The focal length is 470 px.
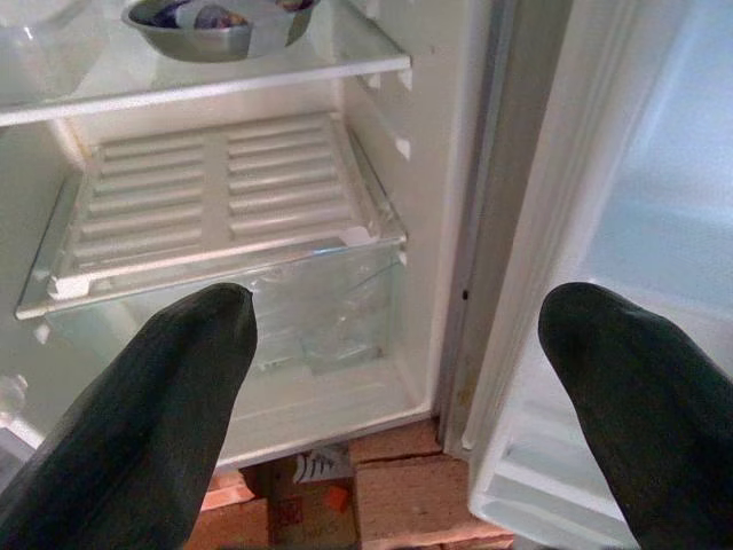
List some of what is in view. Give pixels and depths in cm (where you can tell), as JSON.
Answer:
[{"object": "ribbed white tray", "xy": [219, 195], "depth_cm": 47.5}, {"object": "clear drawer", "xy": [309, 314]}]

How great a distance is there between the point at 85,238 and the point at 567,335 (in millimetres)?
467

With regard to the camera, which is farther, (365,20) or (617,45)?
(365,20)

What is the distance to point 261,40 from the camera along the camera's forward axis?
1.121ft

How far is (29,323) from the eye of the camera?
434 millimetres

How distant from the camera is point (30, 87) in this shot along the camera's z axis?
1.098ft

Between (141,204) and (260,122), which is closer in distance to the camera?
(141,204)

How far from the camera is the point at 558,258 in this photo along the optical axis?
224mm

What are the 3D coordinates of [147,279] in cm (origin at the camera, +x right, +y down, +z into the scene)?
(-21.0, 0.5, 44.1)

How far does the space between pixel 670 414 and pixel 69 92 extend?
408mm

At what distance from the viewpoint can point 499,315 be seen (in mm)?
337

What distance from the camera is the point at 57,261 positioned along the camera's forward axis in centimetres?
42.2

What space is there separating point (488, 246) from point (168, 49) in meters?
0.278

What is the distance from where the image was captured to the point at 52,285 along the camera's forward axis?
42.3 centimetres

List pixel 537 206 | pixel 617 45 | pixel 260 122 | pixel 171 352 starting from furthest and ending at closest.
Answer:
pixel 260 122 > pixel 537 206 > pixel 617 45 > pixel 171 352

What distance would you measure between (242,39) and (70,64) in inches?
5.16

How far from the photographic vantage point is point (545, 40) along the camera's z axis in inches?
9.23

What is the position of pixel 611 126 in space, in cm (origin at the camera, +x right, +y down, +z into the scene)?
(9.0, -5.5, 17.2)
